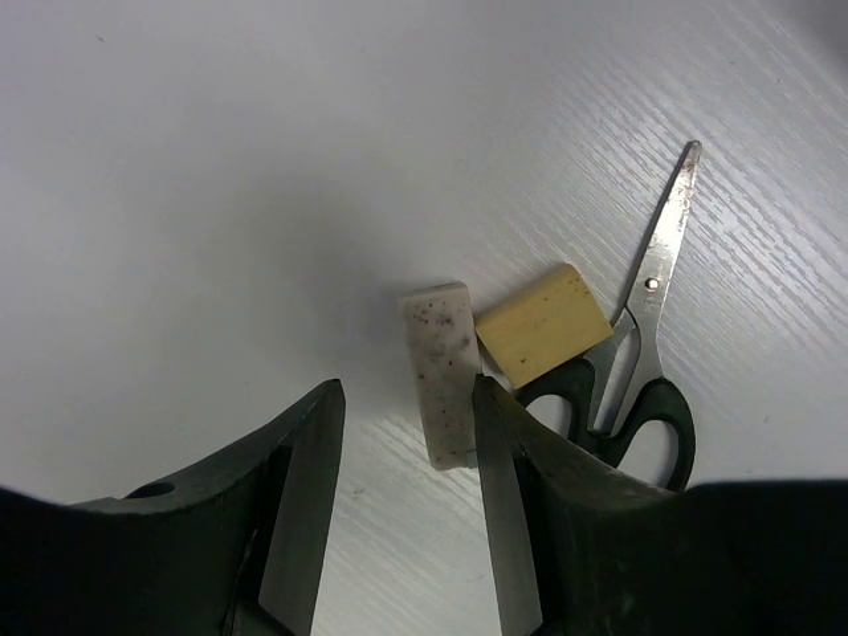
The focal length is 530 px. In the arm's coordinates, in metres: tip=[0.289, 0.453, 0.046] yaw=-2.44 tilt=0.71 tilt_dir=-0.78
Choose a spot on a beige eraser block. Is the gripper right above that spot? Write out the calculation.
Beige eraser block: pixel (542, 323)
Going straight down, the gripper lands at: (410, 384)
Offset right in the picture ≈ 0.038 m
Offset up in the picture ≈ 0.018 m
Picture right, in the arm's axes = (cos(yaw), sin(yaw)) = (cos(-2.44), sin(-2.44)) = (-0.764, -0.645)
Picture up, in the arm's axes = (-sin(yaw), cos(yaw)) = (0.645, -0.764)
Move = offset right × picture right + offset up × picture up = 0.038 × (-0.764, -0.645) + 0.018 × (0.645, -0.764) = (-0.017, -0.038) m
New position = tip + move = (0.289, 0.453) + (-0.017, -0.038) = (0.272, 0.415) m
Distance to move = √((-0.017)² + (-0.038)²) = 0.042 m
Lined up (within 0.02 m)? 0.042 ≥ 0.02, so no
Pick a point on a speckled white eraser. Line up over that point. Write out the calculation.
Speckled white eraser: pixel (441, 374)
Going straight down, the gripper lands at: (410, 384)
Offset right in the picture ≈ 0.009 m
Offset up in the picture ≈ 0.003 m
Picture right, in the arm's axes = (cos(yaw), sin(yaw)) = (cos(-2.44), sin(-2.44)) = (-0.764, -0.645)
Picture up, in the arm's axes = (-sin(yaw), cos(yaw)) = (0.645, -0.764)
Move = offset right × picture right + offset up × picture up = 0.009 × (-0.764, -0.645) + 0.003 × (0.645, -0.764) = (-0.005, -0.008) m
New position = tip + move = (0.289, 0.453) + (-0.005, -0.008) = (0.284, 0.445) m
Distance to move = √((-0.005)² + (-0.008)²) = 0.009 m
Lined up before the move (within 0.02 m)? 0.009 < 0.02, so yes
